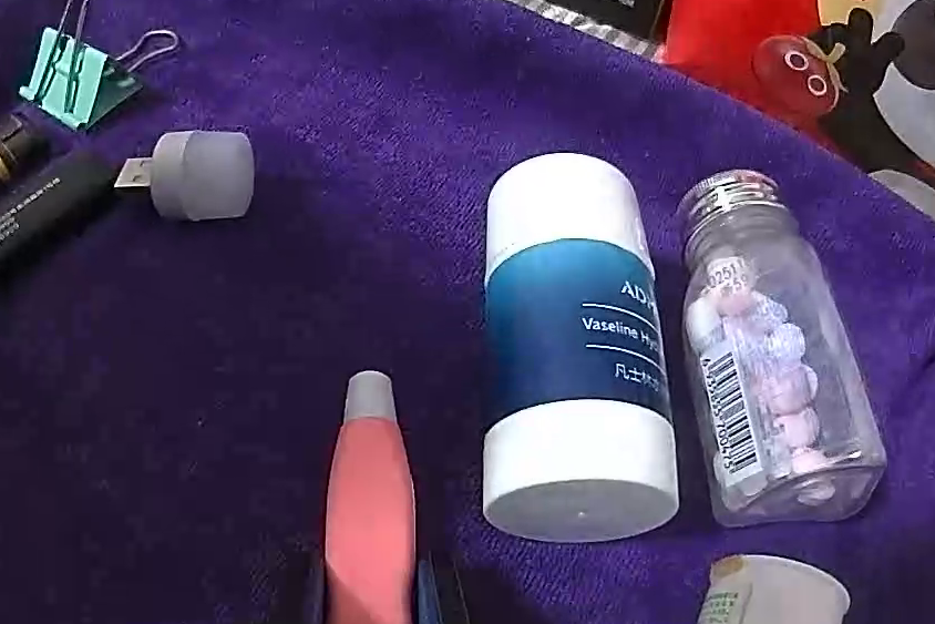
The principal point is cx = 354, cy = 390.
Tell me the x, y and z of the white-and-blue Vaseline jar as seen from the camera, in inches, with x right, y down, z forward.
(1.4, -0.3, 4.4)
